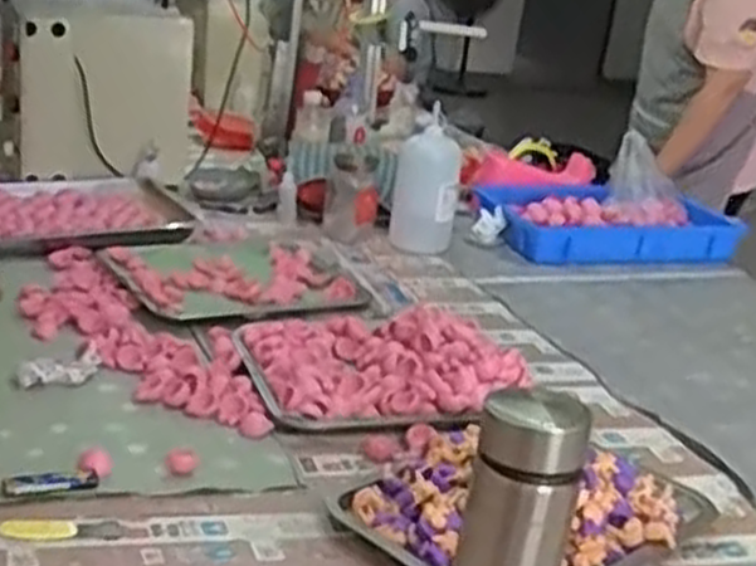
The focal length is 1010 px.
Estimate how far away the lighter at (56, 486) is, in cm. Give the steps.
Endpoints: (0, 488), (99, 478)
True span ≈ 8.5 cm
Span in pixels = √((99 - 0)² + (488 - 478)²) = 100 px
Depth = focal length · true span / span in pixels = 1010 · 8.5 / 100 = 85.8 cm
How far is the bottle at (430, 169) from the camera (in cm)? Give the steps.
Endpoints: (437, 101), (416, 253)
True span ≈ 23.3 cm
Span in pixels = √((437 - 416)² + (253 - 101)²) = 153 px
Depth = focal length · true span / span in pixels = 1010 · 23.3 / 153 = 153.8 cm
